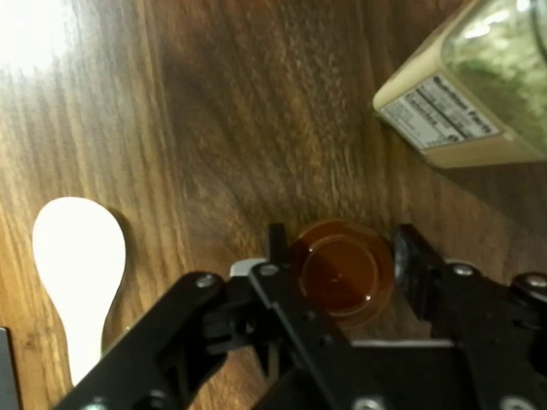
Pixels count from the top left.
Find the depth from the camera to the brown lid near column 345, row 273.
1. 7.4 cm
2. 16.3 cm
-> 2. 16.3 cm
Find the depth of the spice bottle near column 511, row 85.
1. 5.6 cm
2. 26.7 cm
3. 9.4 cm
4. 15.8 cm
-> 3. 9.4 cm
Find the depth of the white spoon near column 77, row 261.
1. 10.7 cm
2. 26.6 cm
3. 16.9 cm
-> 3. 16.9 cm
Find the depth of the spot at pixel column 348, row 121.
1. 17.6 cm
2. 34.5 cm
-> 1. 17.6 cm
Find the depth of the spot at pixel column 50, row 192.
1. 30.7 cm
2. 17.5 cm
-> 2. 17.5 cm
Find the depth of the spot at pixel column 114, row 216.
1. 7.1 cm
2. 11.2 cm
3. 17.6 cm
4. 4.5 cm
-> 3. 17.6 cm
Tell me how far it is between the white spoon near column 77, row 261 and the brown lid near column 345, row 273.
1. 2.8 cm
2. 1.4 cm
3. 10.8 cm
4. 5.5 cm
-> 3. 10.8 cm
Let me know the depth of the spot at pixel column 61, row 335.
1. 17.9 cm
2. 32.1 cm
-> 1. 17.9 cm
